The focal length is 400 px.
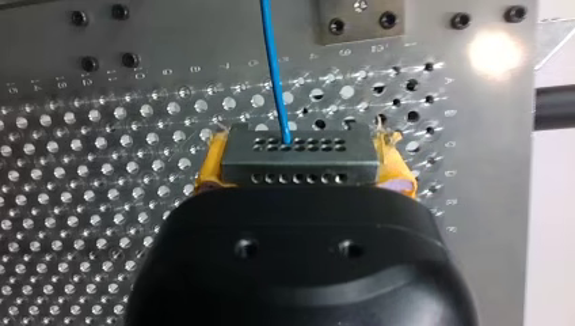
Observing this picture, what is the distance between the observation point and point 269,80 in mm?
269

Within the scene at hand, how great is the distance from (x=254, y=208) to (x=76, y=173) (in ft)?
0.90

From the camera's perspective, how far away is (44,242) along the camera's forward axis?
33.0cm

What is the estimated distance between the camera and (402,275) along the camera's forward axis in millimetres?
67

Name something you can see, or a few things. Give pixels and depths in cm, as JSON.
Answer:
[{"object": "connector", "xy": [303, 163], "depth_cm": 10.9}]

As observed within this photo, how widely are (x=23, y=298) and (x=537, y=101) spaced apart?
0.43 meters

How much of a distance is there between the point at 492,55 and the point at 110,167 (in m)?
0.27

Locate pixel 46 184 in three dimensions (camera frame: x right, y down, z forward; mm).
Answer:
(-185, 13, 315)

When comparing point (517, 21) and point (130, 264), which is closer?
point (517, 21)

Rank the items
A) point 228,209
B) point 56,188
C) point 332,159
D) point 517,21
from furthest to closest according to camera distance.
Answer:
point 56,188 → point 517,21 → point 332,159 → point 228,209

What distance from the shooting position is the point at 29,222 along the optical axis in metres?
0.33

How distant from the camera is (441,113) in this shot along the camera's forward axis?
261 millimetres

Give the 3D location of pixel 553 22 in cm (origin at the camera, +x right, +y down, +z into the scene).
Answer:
(16.5, -9.0, 25.1)

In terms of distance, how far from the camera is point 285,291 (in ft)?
0.21

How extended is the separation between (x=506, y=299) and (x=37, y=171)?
360 mm

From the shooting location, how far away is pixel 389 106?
26.4cm

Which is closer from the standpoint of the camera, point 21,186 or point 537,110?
point 537,110

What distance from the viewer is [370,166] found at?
4.30 inches
